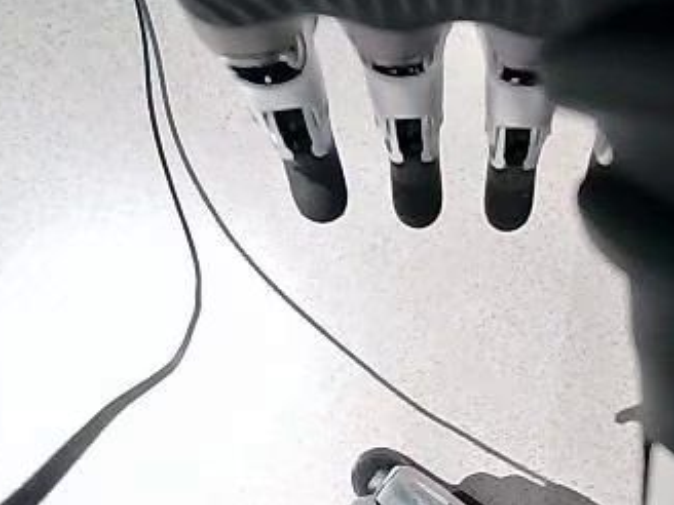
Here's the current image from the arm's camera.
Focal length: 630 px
The point at (x=190, y=218) lies at roughly 68.2 cm from the camera.
Seen from the camera, the point at (x=488, y=440) lies at a depth of 59.9 cm.
The distance from the camera to the point at (x=233, y=407) is 62.4 cm.
Looking through the camera, the point at (x=245, y=321) is about 65.0 cm away.
